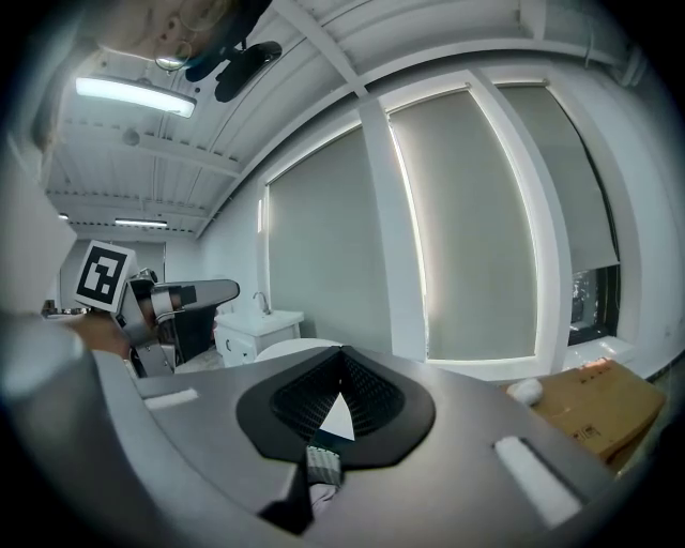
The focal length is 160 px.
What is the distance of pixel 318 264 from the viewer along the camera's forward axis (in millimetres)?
1520

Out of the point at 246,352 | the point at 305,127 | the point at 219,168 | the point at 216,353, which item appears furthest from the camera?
the point at 216,353

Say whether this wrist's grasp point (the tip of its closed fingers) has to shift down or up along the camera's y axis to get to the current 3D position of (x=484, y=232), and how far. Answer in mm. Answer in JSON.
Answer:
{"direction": "up", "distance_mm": 276}

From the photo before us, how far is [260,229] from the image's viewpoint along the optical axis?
1.938 meters

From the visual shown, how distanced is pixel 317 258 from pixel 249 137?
1723mm

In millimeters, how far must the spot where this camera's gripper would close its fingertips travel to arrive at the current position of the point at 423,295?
957

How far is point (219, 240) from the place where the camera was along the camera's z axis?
9.084ft

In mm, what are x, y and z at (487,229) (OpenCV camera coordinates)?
(920, -243, 804)

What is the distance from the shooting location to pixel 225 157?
1.672 metres

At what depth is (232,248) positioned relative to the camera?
2.365 meters

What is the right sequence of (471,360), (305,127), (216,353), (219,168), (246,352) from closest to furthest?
(471,360)
(246,352)
(305,127)
(219,168)
(216,353)

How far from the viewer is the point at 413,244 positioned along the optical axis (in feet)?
3.049

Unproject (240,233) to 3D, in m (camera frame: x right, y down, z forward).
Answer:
(-1.542, -0.519, 2.200)

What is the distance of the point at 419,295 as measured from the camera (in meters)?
0.908

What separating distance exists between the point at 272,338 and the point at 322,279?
2.199 feet

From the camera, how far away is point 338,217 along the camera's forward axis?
139.2cm

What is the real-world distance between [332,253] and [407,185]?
2.660 ft

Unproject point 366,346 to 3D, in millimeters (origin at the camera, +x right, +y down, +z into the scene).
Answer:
(204, 645, 1249)

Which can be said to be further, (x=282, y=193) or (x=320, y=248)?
(x=282, y=193)

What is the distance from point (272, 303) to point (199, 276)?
376.7 cm

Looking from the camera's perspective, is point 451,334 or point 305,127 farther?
point 305,127

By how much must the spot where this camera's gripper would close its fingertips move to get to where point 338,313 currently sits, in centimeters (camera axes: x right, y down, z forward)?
(-2.0, 34.5, 129.0)

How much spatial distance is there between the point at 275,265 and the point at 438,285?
1722 millimetres

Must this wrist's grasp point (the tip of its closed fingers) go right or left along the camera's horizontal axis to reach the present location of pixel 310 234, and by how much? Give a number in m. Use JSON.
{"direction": "left", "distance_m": 0.299}

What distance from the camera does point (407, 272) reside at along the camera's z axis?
95.2 cm

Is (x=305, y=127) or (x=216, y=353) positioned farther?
(x=216, y=353)

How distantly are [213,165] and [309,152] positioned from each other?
4.312 feet
